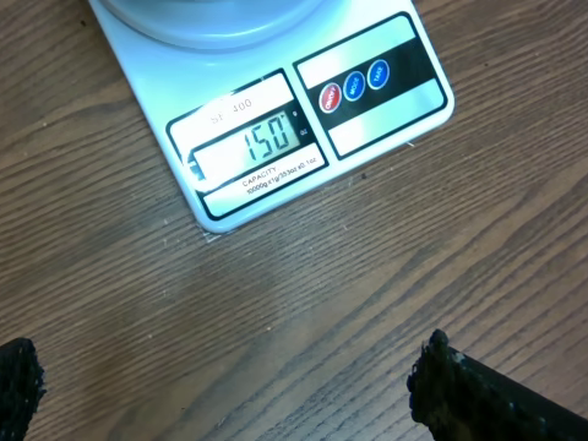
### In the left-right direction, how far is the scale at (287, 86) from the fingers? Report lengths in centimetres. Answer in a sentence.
The left/right gap between the gripper fingers and the scale at (287, 86) measures 2.7cm to the right.

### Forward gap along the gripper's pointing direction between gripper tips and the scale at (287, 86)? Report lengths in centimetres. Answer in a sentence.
Moving straight along its axis, the tool tip reaches the level of the scale at (287, 86) after 14.4cm.

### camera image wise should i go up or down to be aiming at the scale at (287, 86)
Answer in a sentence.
The gripper, to aim squarely at the scale at (287, 86), must move in the image up.

